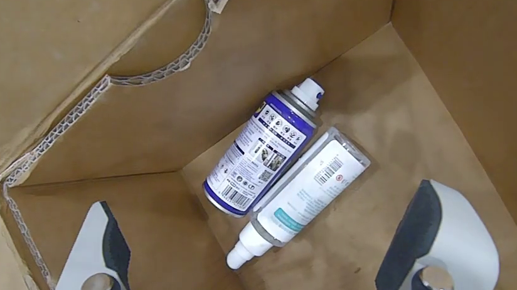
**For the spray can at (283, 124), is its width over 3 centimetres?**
Yes

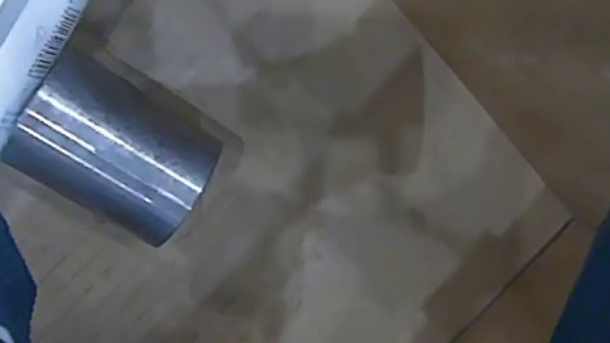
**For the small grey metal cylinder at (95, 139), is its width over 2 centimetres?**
Yes

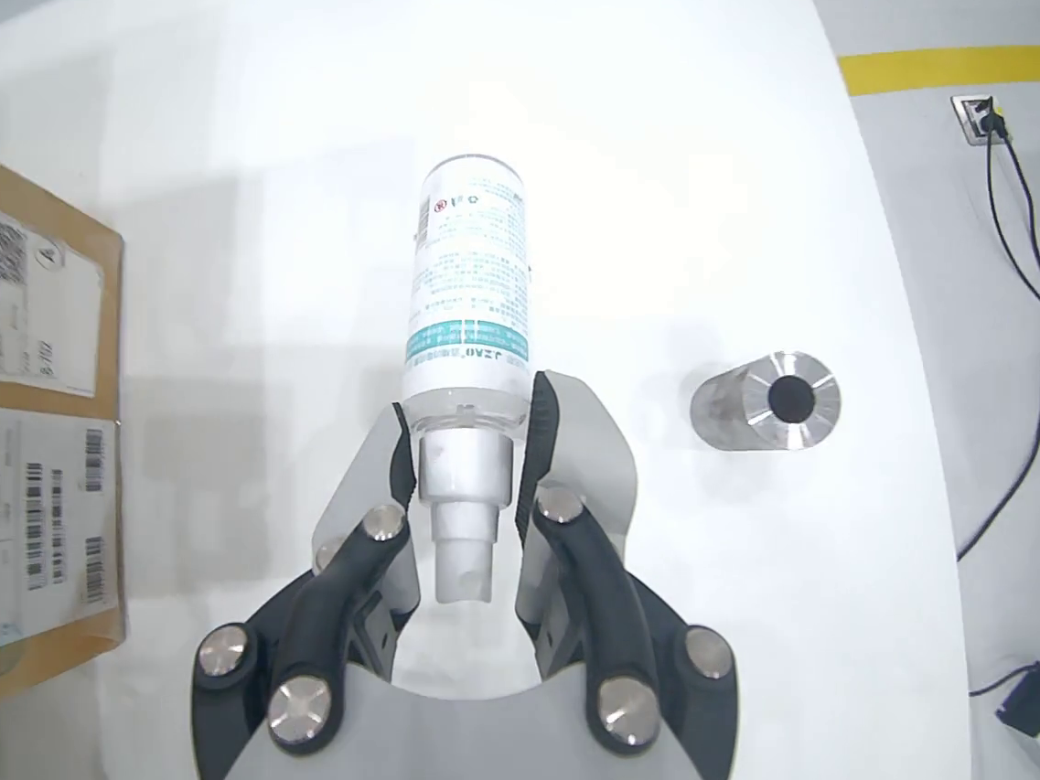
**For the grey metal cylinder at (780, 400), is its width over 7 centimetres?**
No

